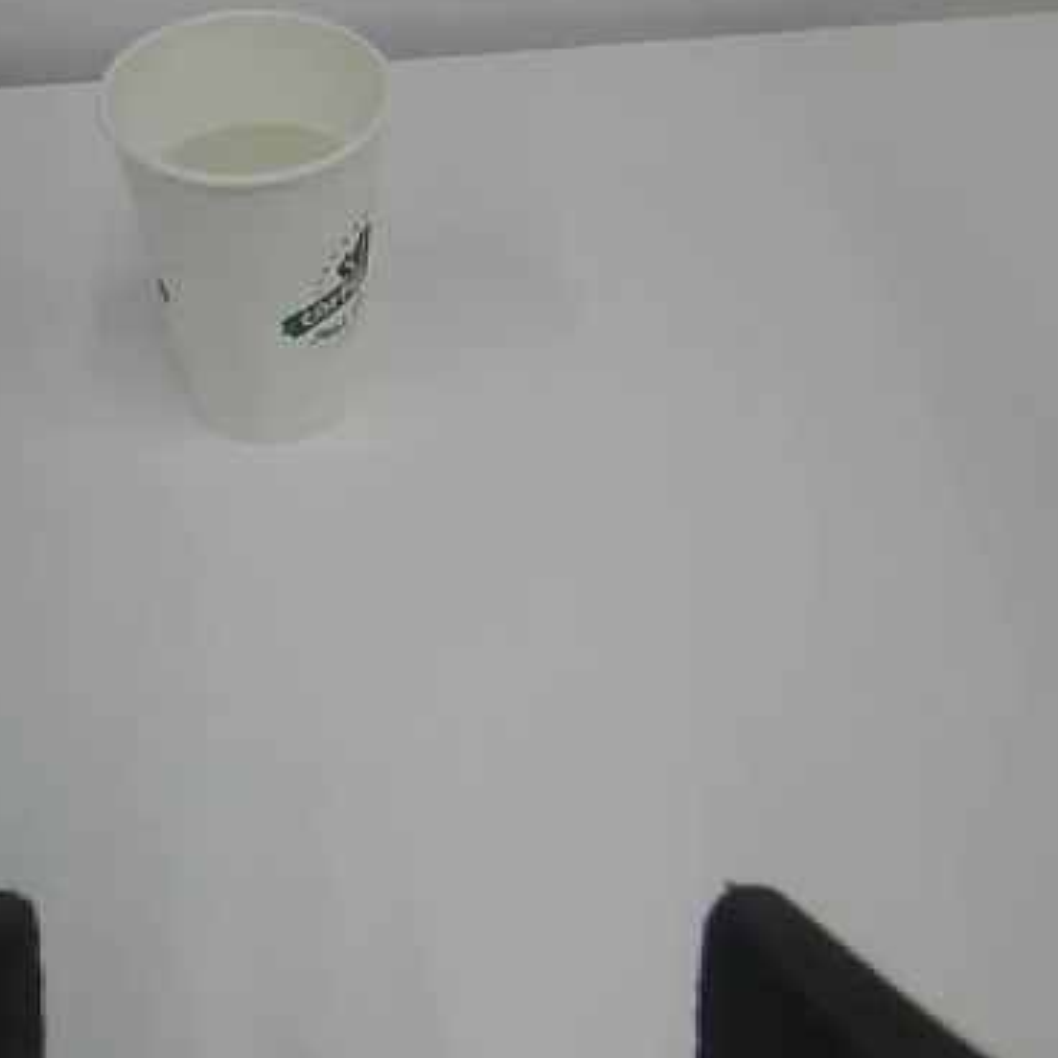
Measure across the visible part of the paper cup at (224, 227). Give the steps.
Real size: about 6.6 cm
Edge pixels: (142, 227), (369, 227)
Apparent size = 369 - 142 = 227 px
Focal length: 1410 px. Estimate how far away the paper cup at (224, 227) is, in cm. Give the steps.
Depth = focal length * real size / apparent size = 1410 * 6.6 / 227 = 41.0 cm
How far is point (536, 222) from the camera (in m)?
0.548
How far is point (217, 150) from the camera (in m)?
0.447
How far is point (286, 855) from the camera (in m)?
0.380
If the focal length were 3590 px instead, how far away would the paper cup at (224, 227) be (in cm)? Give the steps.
Depth = focal length * real size / apparent size = 3590 * 6.6 / 227 = 104.4 cm
